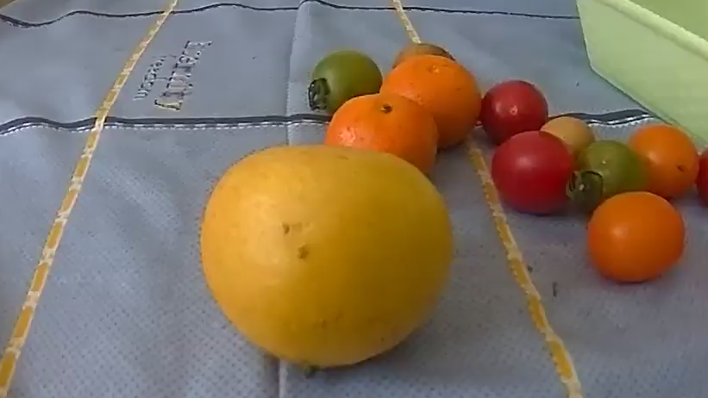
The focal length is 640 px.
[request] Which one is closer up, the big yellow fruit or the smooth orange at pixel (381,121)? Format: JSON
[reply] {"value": "big yellow fruit"}
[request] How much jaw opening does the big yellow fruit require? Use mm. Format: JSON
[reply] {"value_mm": 58}
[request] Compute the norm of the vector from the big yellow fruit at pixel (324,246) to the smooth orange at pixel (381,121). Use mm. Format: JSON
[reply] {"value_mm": 89}
